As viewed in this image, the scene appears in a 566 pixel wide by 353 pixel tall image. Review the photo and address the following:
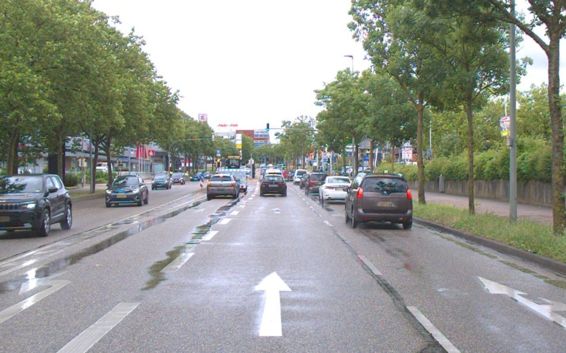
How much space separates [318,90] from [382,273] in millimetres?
43584

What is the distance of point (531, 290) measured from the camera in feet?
35.9

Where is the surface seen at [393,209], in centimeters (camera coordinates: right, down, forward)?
(322, 91, 2293)

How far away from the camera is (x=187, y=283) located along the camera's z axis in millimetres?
11263

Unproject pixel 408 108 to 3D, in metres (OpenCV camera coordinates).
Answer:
(6.21, -3.20, 38.85)

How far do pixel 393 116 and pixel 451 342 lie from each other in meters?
32.4

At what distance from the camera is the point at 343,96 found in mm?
47980

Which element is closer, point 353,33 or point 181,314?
point 181,314

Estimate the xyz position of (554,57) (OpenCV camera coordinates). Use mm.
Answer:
(5547, -2318, 16031)

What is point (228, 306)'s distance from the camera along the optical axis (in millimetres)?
9339

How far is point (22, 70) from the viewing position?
38694 millimetres

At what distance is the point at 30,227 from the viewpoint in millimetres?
19917

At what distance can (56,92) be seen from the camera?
45.7 m

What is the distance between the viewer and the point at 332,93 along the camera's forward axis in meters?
49.1

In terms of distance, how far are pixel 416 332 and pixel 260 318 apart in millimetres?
1688

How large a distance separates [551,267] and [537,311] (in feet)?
16.5

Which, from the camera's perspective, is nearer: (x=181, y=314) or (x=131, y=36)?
(x=181, y=314)

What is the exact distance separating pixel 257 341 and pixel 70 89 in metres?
36.4

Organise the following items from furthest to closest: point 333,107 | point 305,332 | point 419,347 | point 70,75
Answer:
point 333,107
point 70,75
point 305,332
point 419,347

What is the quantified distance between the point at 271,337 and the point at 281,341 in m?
0.13

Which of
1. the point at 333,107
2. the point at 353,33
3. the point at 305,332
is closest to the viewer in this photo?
the point at 305,332

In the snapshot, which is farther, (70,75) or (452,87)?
(70,75)

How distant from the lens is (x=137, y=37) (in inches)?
2152
